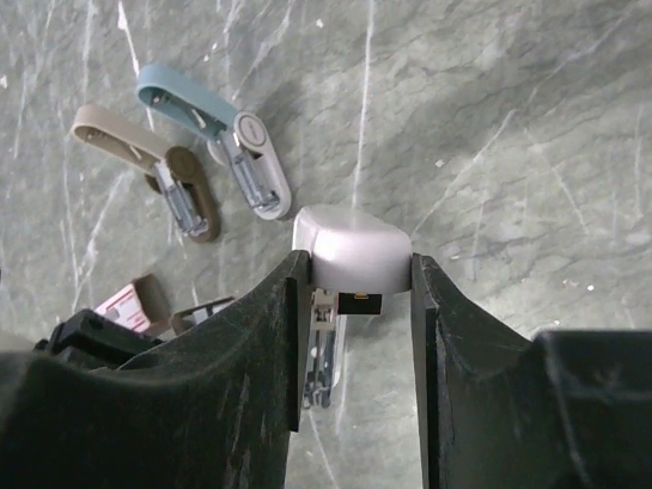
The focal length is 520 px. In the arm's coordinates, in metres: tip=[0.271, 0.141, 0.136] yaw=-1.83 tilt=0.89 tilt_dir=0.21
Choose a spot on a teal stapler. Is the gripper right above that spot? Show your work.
Teal stapler: at (217, 134)
Spot straight below the gripper: (365, 268)
Gap right in the picture ~ -0.169 m
Gap up in the picture ~ 0.042 m
Picture right, in the arm's axes = (cos(yaw), sin(yaw)) = (cos(-1.83), sin(-1.83)) = (-0.256, -0.967)
Picture up, in the arm's axes = (-sin(yaw), cos(yaw)) = (0.967, -0.256)
Move = gap right * picture right + gap up * picture up = -0.169 * (-0.256, -0.967) + 0.042 * (0.967, -0.256) = (0.084, 0.153) m
Target = tip + move = (0.271, 0.141) + (0.084, 0.153) = (0.355, 0.294) m
Length of the move = sqrt(0.084**2 + 0.153**2) = 0.175 m
Lined up (within 0.02 m)? 0.175 >= 0.02, so no
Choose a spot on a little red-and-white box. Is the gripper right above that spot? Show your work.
Little red-and-white box: at (135, 304)
Spot straight below the gripper: (365, 268)
Gap right in the picture ~ -0.271 m
Gap up in the picture ~ -0.082 m
Picture right, in the arm's axes = (cos(yaw), sin(yaw)) = (cos(-1.83), sin(-1.83)) = (-0.256, -0.967)
Picture up, in the arm's axes = (-sin(yaw), cos(yaw)) = (0.967, -0.256)
Move = gap right * picture right + gap up * picture up = -0.271 * (-0.256, -0.967) + (-0.082) * (0.967, -0.256) = (-0.010, 0.283) m
Target = tip + move = (0.271, 0.141) + (-0.010, 0.283) = (0.261, 0.424) m
Length of the move = sqrt((-0.010)**2 + 0.283**2) = 0.283 m
Lined up (within 0.02 m)? 0.283 >= 0.02, so no
